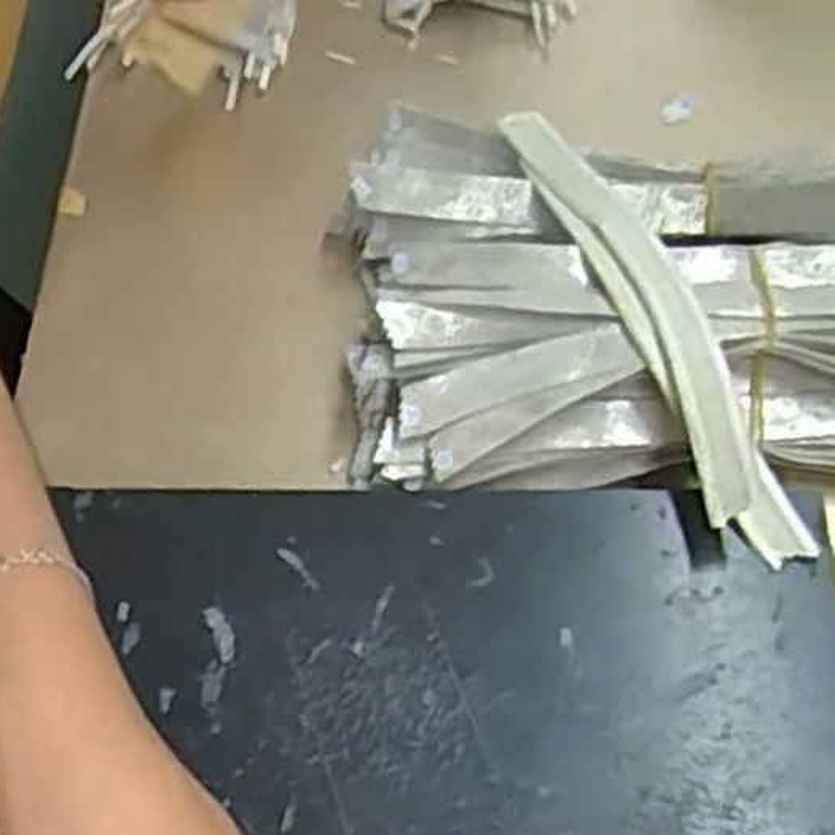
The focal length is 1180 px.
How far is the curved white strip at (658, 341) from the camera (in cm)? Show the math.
Endpoints: (540, 116), (784, 566)
Real size ≈ 18.9 cm
Apparent size = √((784 − 540)² + (566 − 116)²) = 512 px
Depth = focal length × real size ÷ apparent size = 1180 × 18.9 ÷ 512 = 43.6 cm
